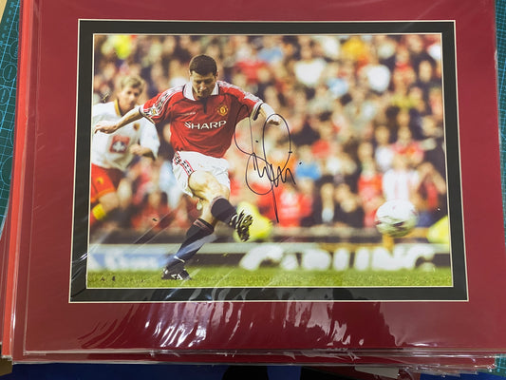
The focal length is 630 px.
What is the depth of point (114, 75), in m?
0.53
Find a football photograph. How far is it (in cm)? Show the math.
Location: (267, 162)
Endpoints: (76, 160), (458, 165)
Apparent size = √((458 - 76)² + (165 - 160)²) = 382 px
True size ≈ 31.7 cm
Distance from the camera = focal length · true size / apparent size = 630 · 31.7 / 382 = 52.3 cm
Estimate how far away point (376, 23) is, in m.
0.53
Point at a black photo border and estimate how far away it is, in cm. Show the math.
Location: (266, 294)
Endpoints: (75, 154), (459, 177)
Apparent size = √((459 - 75)² + (177 - 154)²) = 385 px
True size ≈ 31.8 cm
Distance from the camera = focal length · true size / apparent size = 630 · 31.8 / 385 = 52.0 cm
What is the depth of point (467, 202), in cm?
51.8
